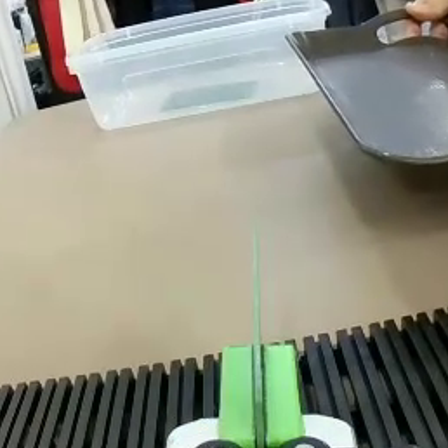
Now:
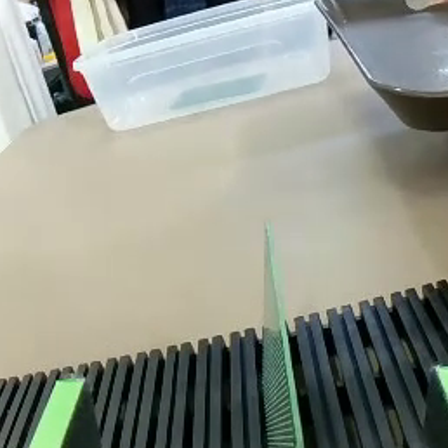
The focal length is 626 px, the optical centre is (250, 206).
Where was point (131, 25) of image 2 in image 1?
[118, 21]
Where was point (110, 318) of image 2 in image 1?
[104, 325]
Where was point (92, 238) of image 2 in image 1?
[83, 240]
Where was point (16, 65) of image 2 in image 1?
out of view
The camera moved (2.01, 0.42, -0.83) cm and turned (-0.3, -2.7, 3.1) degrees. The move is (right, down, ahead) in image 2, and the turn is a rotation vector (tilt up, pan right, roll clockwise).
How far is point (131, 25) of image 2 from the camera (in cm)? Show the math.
Match in image 1: (118, 21)
Lens distortion: too large to triangulate
Depth by eye ≈ 195.1 cm
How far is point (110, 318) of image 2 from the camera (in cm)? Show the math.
Match in image 1: (104, 325)
Lens distortion: too large to triangulate
Depth by eye ≈ 37.6 cm
